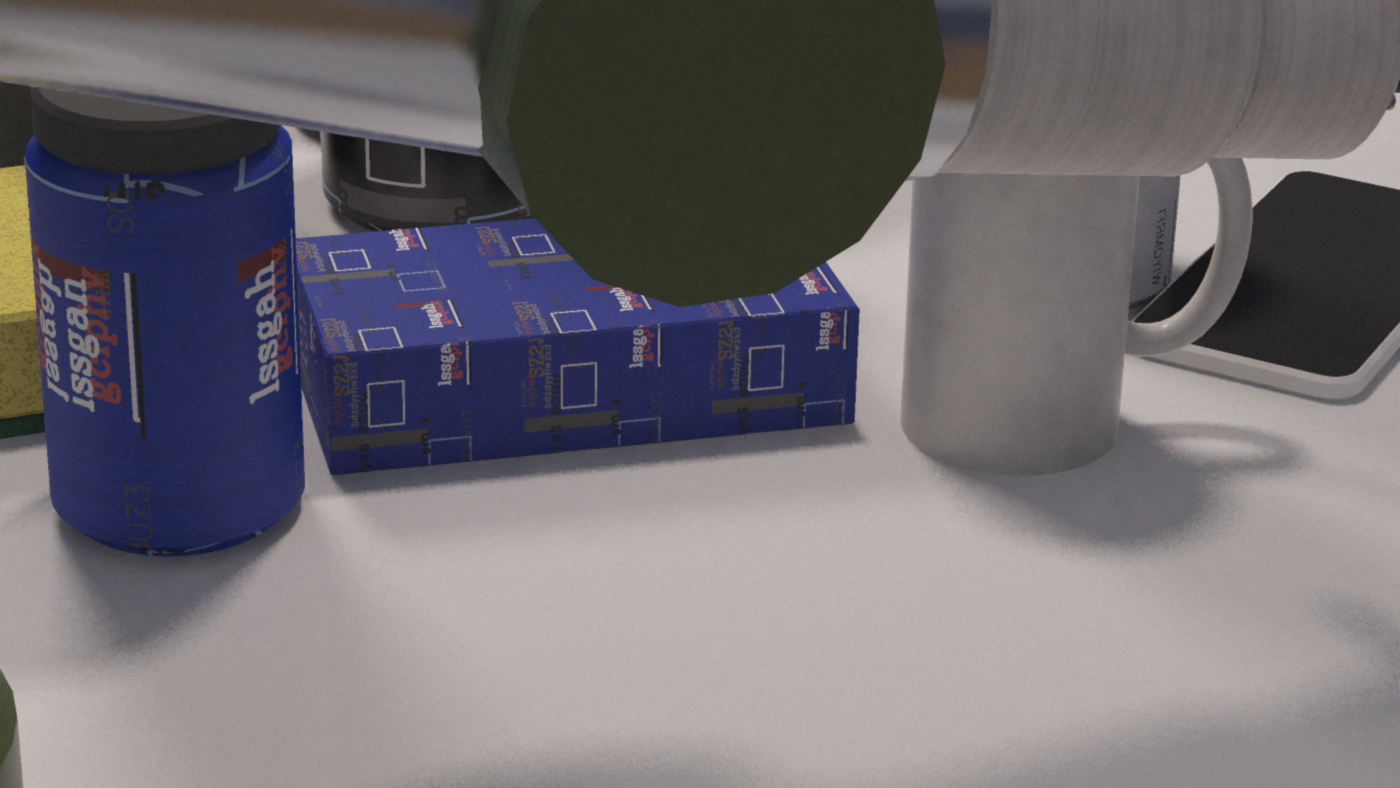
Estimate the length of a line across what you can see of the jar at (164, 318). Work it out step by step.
True size ~ 7.0 cm
Edges: (37, 323), (298, 313)
Size in pixels = sqrt((298 - 37)**2 + (323 - 313)**2) = 261 px
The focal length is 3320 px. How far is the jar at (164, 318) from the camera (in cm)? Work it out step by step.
Depth = focal length * true size / size in pixels = 3320 * 7.0 / 261 = 89.0 cm
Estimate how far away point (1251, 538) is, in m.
0.942
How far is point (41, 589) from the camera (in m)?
0.903
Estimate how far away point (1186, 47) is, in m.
0.789
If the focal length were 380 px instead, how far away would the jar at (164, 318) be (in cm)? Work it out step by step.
Depth = focal length * true size / size in pixels = 380 * 7.0 / 261 = 10.2 cm
